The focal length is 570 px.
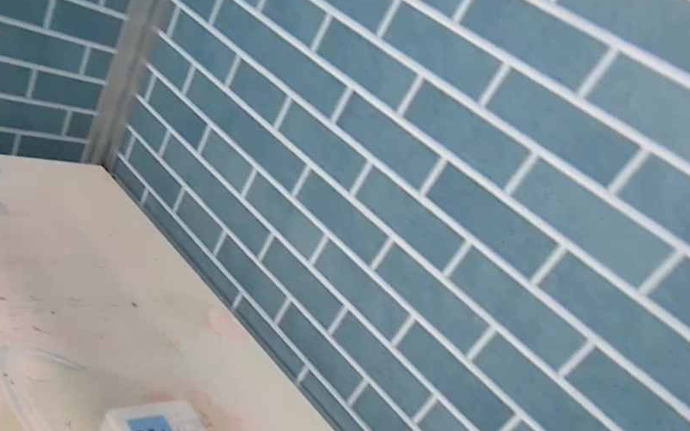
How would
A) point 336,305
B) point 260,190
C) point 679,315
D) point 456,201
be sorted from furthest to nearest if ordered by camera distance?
point 260,190, point 336,305, point 456,201, point 679,315

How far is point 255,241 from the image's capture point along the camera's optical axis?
690 mm

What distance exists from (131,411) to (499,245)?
0.343 m

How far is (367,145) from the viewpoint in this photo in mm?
620

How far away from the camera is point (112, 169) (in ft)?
2.699

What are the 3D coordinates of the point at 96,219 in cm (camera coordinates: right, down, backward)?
(-30.7, 0.1, -68.2)

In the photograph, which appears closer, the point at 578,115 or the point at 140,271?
the point at 578,115

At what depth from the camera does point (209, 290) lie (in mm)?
674

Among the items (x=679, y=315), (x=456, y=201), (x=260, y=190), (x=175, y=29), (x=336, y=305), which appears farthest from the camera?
(x=175, y=29)

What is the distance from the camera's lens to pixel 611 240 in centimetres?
51.0

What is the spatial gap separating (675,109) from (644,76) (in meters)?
0.032

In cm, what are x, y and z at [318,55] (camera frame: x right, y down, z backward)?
(-3.5, -14.9, -65.1)

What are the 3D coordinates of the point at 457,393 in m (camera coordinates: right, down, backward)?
(0.102, 0.159, -0.562)

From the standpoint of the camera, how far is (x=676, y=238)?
49.0 centimetres

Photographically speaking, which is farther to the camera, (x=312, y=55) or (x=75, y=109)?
(x=75, y=109)

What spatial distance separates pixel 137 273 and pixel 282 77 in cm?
25.8

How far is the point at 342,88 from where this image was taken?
0.637 m

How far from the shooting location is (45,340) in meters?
0.458

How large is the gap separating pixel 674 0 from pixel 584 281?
0.188 metres

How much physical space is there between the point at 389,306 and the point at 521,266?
12.6 cm

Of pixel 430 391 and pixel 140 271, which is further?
pixel 140 271

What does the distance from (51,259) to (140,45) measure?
0.326m

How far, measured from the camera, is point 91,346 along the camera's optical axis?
48.9 centimetres
